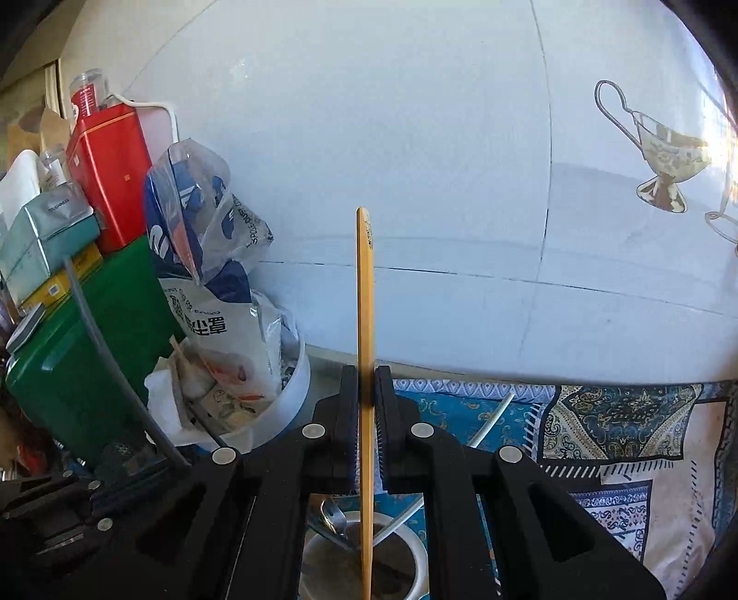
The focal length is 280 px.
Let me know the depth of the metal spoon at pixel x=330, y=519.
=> The depth is 14.8 cm.
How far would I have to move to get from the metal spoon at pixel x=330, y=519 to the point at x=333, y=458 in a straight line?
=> Best guess: 12.7 cm.
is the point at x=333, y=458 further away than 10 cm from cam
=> no
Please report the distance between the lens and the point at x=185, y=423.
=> The depth is 23.2 cm.
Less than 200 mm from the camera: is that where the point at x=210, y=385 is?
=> no
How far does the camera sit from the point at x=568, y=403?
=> Maybe 22.6 cm.
